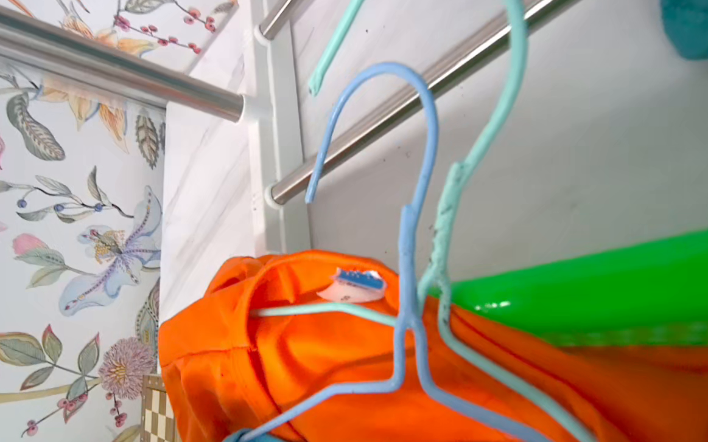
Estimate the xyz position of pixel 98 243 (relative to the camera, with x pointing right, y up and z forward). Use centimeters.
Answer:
(-42.5, -3.5, 62.7)

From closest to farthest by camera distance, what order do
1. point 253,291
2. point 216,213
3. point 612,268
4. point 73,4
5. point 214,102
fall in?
point 612,268
point 253,291
point 214,102
point 216,213
point 73,4

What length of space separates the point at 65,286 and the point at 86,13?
375mm

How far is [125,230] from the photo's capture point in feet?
2.178

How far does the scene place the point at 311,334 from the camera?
0.552 ft

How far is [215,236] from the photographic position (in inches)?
19.32

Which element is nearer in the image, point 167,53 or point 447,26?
point 447,26

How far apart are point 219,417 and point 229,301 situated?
0.223 feet

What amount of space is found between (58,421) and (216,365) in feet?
1.776

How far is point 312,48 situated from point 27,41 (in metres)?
0.224

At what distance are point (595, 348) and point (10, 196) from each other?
729mm

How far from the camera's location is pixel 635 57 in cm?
20.5

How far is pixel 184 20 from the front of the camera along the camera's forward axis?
0.598 m

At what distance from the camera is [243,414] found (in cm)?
19.7

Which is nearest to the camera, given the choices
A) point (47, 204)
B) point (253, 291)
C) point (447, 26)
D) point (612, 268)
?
point (612, 268)

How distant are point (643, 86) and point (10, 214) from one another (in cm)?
72.6

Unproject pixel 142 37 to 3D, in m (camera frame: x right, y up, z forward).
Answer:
(-0.327, 0.261, 0.618)

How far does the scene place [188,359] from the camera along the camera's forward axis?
0.716ft

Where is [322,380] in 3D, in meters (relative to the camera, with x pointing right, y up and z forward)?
(-0.014, -0.063, 0.167)

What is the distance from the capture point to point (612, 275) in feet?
0.355

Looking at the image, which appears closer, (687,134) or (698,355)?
(698,355)

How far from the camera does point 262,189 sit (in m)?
0.336

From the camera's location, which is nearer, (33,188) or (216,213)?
(216,213)
